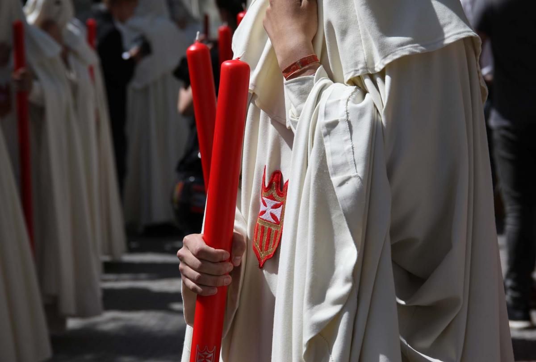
Is the red and gold embroidered wristband at column 299, row 65 less than 1 m from the camera? Return a boolean. False
What's the camera depth reading for the red cross emblem on robe hem at column 270, row 217? Roughly is fine. Approx. 2.0 m.
Pixel column 424, row 184 is how far from pixel column 248, row 45? Roughly is fine. Approx. 0.4 m.
How far away does pixel column 248, row 45 sit from the point where this was shot? Roughly is fine. Approx. 2.0 m.
In the actual world, pixel column 429, row 121 is how far from the red and gold embroidered wristband at column 299, row 65? Roughly is fine. Approx. 0.2 m.
Depth estimate for pixel column 429, row 121, please. Roughly is fine. Approx. 1.9 m.
